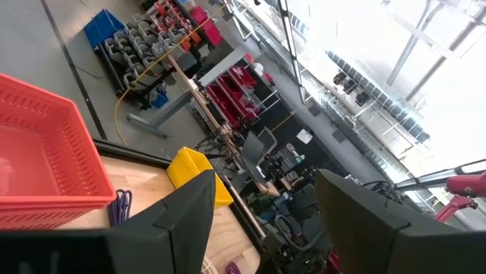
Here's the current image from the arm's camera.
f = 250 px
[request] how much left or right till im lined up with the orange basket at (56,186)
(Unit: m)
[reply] left: 0.230
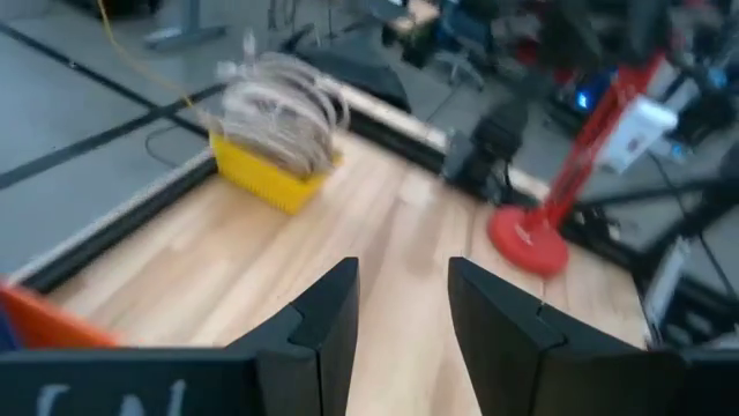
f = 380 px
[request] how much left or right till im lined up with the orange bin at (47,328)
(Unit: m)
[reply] left: 0.264
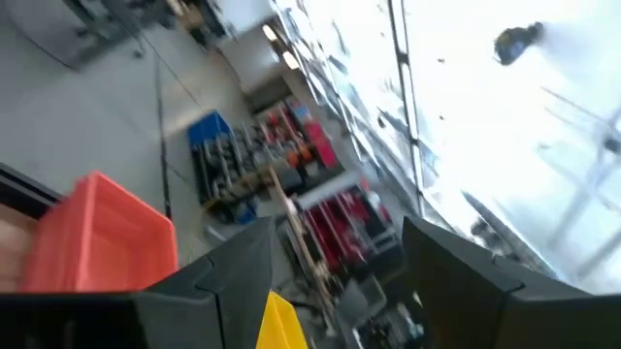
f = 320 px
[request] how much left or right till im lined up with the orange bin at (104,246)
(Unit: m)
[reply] left: 0.232
